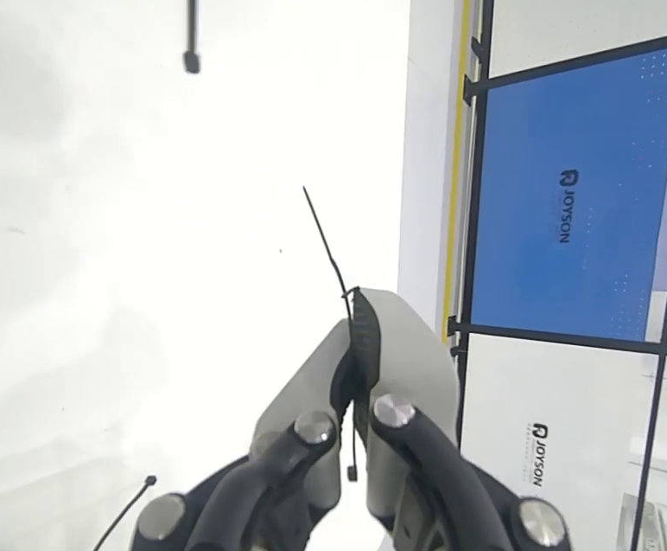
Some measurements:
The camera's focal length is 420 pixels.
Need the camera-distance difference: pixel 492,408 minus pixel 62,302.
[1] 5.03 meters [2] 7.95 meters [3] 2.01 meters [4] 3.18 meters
[3]
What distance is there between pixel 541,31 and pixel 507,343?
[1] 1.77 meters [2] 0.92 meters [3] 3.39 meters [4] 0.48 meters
[1]
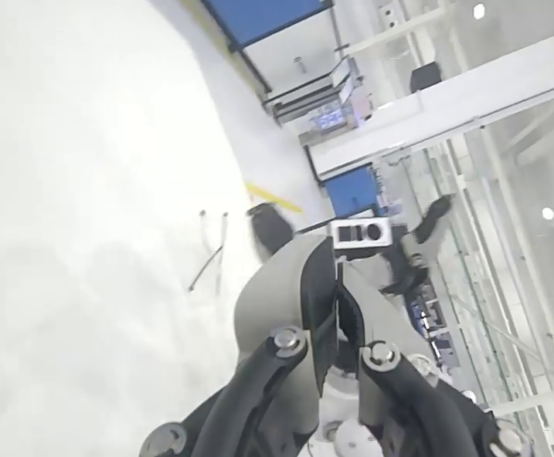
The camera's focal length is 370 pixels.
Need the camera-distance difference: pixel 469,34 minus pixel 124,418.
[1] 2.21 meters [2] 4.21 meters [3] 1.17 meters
[2]
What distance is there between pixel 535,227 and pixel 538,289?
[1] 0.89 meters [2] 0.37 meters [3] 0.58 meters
[1]
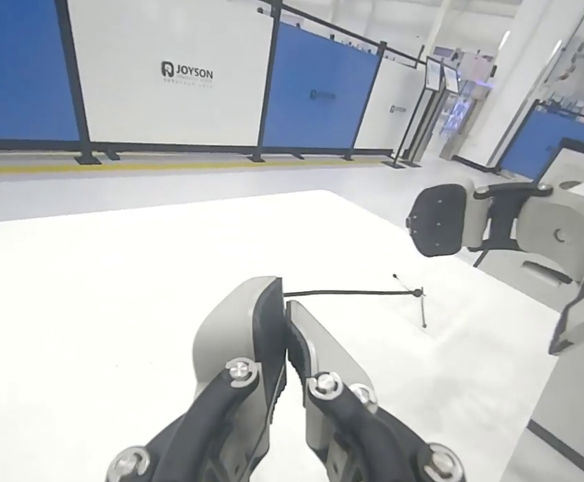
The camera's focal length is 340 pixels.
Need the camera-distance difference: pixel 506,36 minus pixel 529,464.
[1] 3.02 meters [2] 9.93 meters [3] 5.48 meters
[1]
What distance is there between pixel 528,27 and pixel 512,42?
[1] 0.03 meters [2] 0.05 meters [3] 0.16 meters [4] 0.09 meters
[3]
